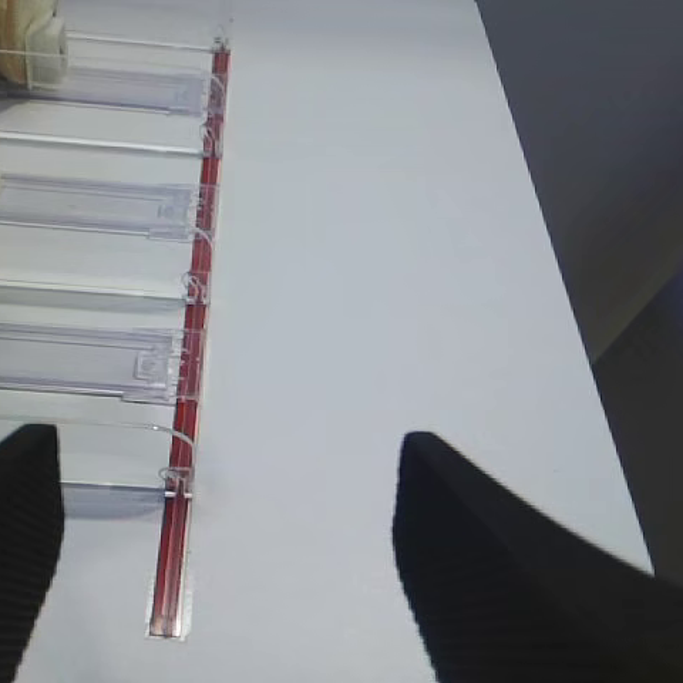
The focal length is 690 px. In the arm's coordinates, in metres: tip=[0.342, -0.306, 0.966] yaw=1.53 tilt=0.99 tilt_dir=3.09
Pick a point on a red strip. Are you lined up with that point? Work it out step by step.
Red strip: pixel (167, 625)
Going straight down, the gripper lands at: (220, 650)
Gap right in the image ≈ -0.020 m
Gap up in the image ≈ 0.008 m
Image right, in the arm's axes = (cos(yaw), sin(yaw)) = (cos(1.53), sin(1.53)) = (0.041, 0.999)
Image up, in the arm's axes = (-sin(yaw), cos(yaw)) = (-0.999, 0.041)
Move = gap right · image right + gap up · image up = -0.020 · (0.041, 0.999) + 0.008 · (-0.999, 0.041) = (-0.009, -0.020) m
Goal = tip + move = (0.342, -0.306) + (-0.009, -0.020) = (0.333, -0.326) m
Distance to move = √((-0.009)² + (-0.020)²) = 0.022 m
Lined up (within 0.02 m)? 0.022 ≥ 0.02, so no
